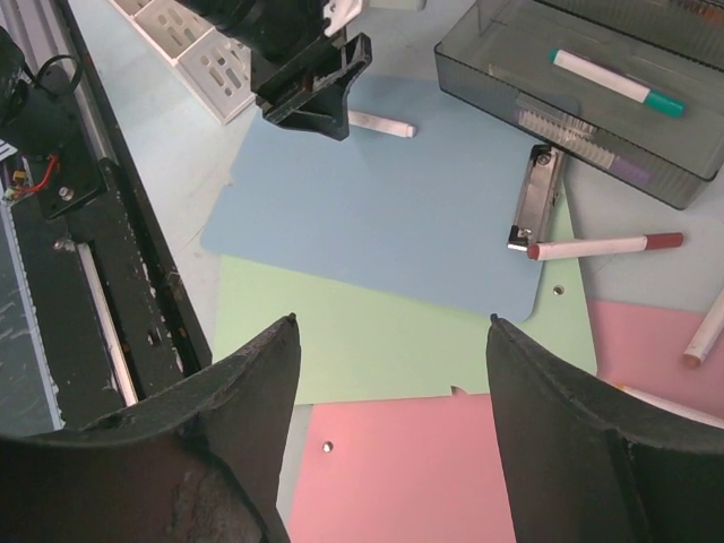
<question>Is the teal-capped marker @ (565, 59) beyond a 8 inches straight-line reach from the fingertips of the gripper?
A. No
B. Yes</question>
<answer>B</answer>
<question>Quick check: is the gripper on the right side of the red-capped marker @ (582, 248)?
A. No
B. Yes</question>
<answer>A</answer>
<question>As seen in the frame, should the teal-capped marker @ (565, 59) be carried up or down to reach the red-capped marker @ (582, 248)?
A. down
B. up</question>
<answer>A</answer>
